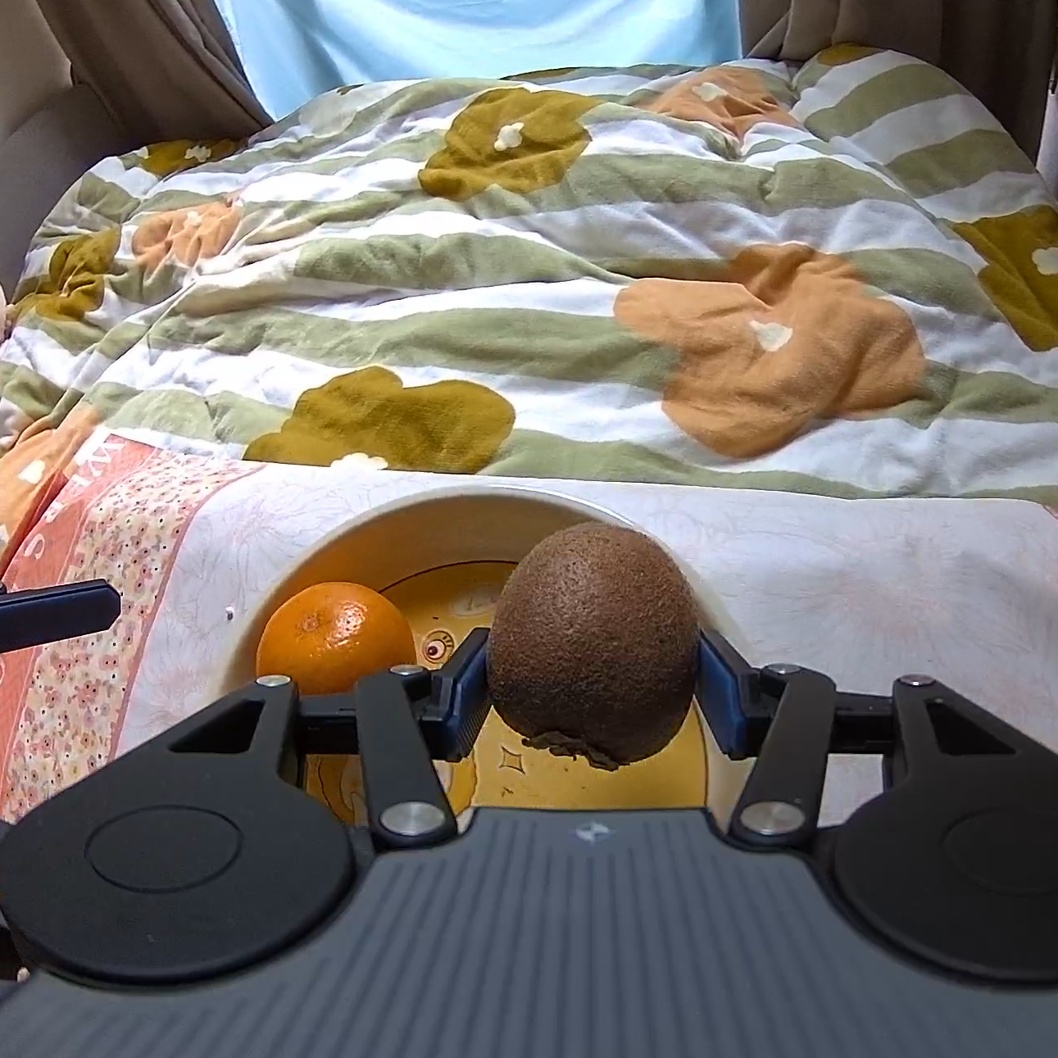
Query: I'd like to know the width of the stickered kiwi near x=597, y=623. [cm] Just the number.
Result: 4.4
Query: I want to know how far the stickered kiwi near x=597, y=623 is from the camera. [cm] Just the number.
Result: 11.8
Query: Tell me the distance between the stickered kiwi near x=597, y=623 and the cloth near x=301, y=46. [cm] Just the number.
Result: 159.5
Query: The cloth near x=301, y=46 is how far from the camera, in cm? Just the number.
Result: 104.3
